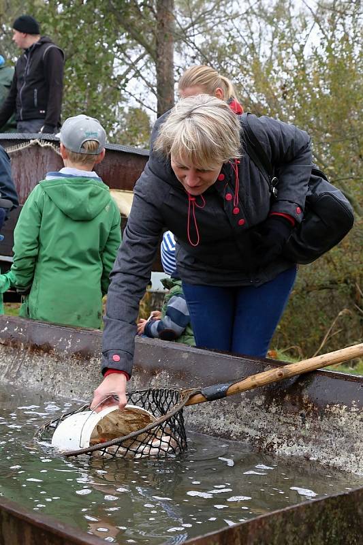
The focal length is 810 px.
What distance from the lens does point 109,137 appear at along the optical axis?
45.8 feet

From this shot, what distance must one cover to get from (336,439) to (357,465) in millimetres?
144

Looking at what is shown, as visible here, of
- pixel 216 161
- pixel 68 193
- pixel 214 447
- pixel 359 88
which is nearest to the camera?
pixel 216 161

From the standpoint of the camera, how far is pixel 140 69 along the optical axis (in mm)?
14789

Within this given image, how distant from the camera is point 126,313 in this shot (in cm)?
315

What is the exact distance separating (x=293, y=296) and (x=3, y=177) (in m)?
5.57

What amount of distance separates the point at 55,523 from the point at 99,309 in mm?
3251

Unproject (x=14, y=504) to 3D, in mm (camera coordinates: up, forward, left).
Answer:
(-617, 2154, 444)

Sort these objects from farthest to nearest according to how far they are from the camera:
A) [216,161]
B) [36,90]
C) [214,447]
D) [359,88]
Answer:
1. [359,88]
2. [36,90]
3. [214,447]
4. [216,161]

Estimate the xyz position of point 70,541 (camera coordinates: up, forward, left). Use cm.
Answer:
(-64, 194, 27)

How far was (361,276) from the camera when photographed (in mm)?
10000

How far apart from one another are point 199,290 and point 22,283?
166cm

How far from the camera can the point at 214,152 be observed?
291 centimetres

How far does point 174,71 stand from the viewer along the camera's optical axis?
12664 mm

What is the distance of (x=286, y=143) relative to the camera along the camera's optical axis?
3498mm

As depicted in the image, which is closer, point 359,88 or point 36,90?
point 36,90

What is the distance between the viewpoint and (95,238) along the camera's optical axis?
5.07 m

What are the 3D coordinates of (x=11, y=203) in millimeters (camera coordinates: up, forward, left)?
(503, 5895, 1239)

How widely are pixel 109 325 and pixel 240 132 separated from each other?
3.12 ft

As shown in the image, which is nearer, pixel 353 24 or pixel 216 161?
pixel 216 161

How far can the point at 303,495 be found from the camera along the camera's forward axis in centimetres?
302

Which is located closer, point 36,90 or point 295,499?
point 295,499

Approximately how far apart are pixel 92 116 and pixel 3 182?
783 cm
